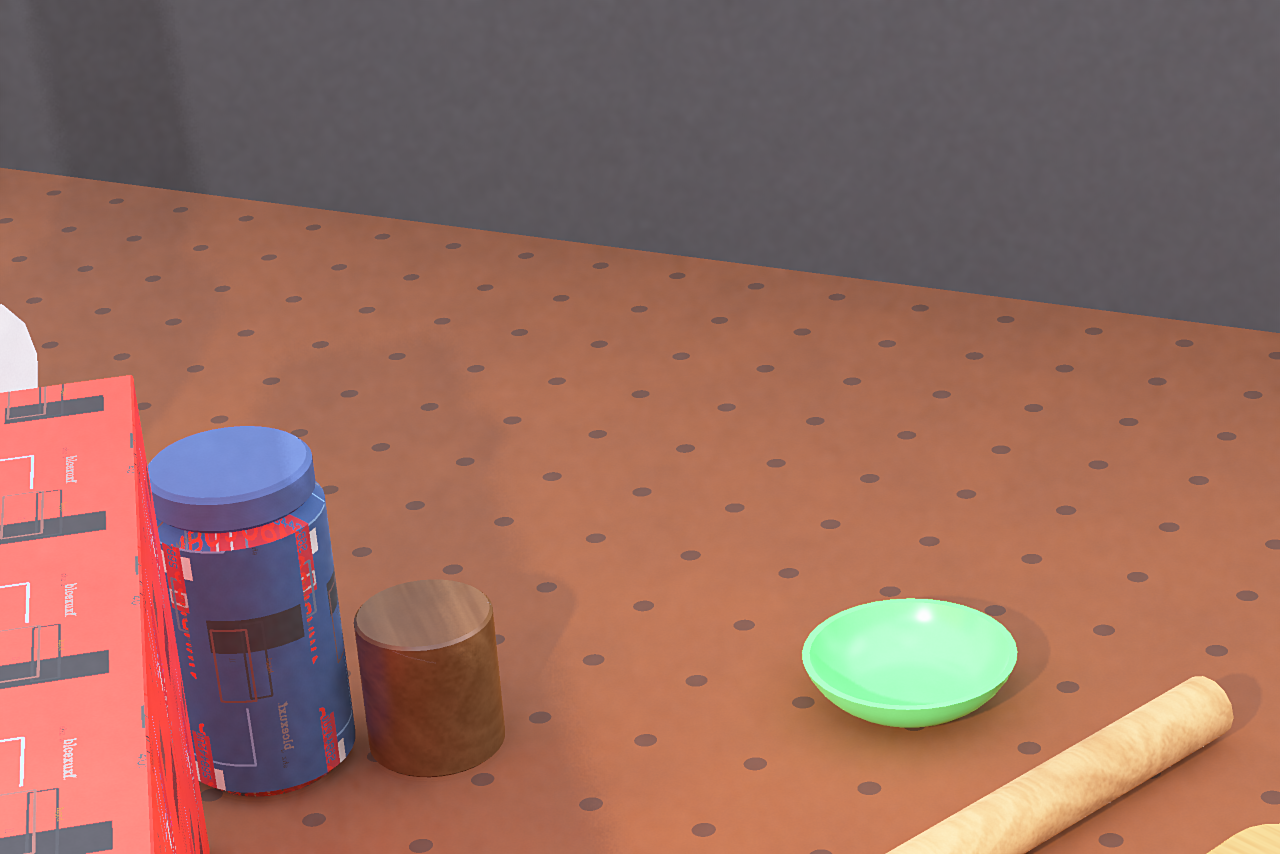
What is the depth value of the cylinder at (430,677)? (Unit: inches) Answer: about 40.9 in
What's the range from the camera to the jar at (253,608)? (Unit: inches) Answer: about 39.9 in
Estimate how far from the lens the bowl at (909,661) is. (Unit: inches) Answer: about 43.6 in
